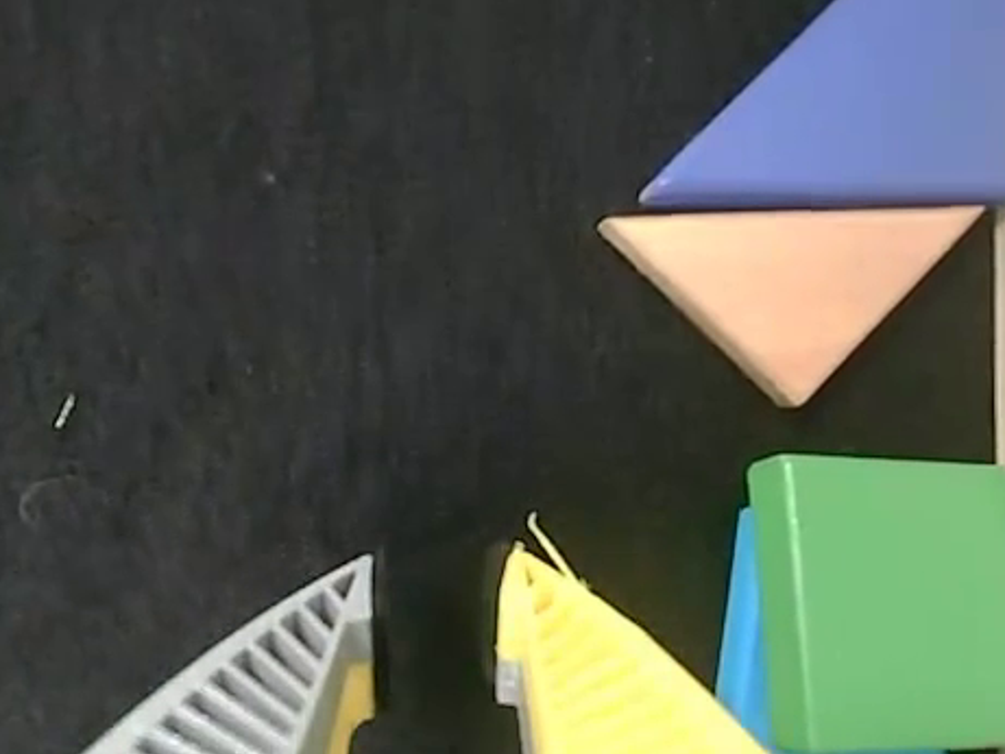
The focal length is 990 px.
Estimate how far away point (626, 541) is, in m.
0.13
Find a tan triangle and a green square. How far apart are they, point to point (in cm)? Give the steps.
Tan triangle: at (790, 286), depth ≈ 12.5 cm
Green square: at (888, 604), depth ≈ 12.2 cm
Difference across the image ≈ 4.1 cm
Depth difference = 12.5 − 12.2 = 0.3 cm
Total distance = √(difference across the image² + depth difference²) = √(4.1² + 0.3²) = 4.1 cm
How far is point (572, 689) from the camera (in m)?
0.10
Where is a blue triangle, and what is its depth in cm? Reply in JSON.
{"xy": [888, 103], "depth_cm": 12.7}
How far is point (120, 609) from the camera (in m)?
0.13
